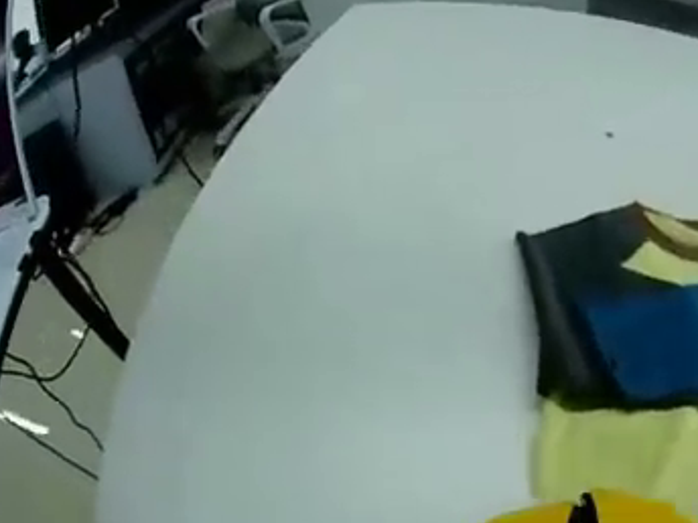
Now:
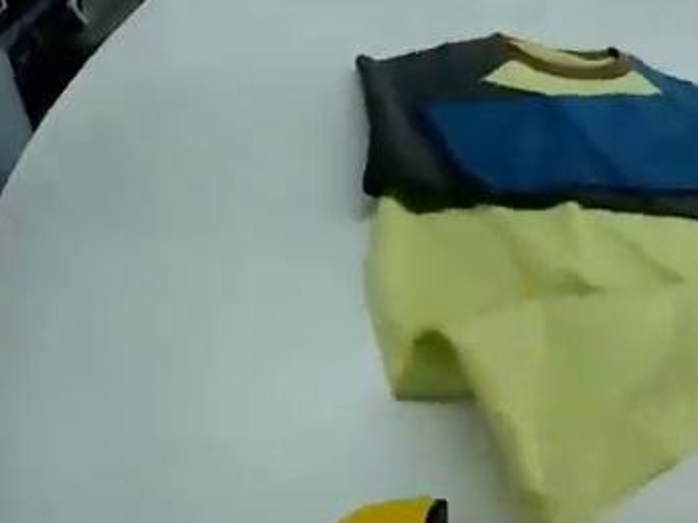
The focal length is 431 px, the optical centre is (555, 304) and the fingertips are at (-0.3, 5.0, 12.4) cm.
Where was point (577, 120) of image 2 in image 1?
out of view
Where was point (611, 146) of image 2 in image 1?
out of view
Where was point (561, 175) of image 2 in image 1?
[684, 379]
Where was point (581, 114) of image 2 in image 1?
out of view
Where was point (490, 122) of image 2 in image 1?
[633, 322]
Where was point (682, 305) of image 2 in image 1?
out of view
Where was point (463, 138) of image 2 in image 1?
[612, 342]
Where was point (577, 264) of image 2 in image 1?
[687, 460]
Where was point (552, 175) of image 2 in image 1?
[678, 380]
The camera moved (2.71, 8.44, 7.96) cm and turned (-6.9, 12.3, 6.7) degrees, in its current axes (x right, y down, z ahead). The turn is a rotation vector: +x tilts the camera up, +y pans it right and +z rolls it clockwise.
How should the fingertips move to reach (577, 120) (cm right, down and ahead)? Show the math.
Same point in image 1: out of view, so can't triangulate
Depth by eye ≈ 27.7 cm
Right of the camera ≈ 1.5 cm
Down from the camera ≈ -12.6 cm
From the fingertips = (right, down, depth) - fingertips = (1.5, -12.6, 27.7) - (-0.3, 5.0, 12.4) = (1.8, -17.6, 15.3) cm
If I closed now, would that point be between the fingertips? no
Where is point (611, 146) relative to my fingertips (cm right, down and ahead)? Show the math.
Same point in image 1: out of view, so can't triangulate
Depth by eye ≈ 27.2 cm
Right of the camera ≈ 3.7 cm
Down from the camera ≈ -10.5 cm
From the fingertips = (right, down, depth) - fingertips = (3.7, -10.5, 27.2) - (-0.3, 5.0, 12.4) = (4.0, -15.5, 14.8) cm
If I closed now, would that point be between the fingertips? no
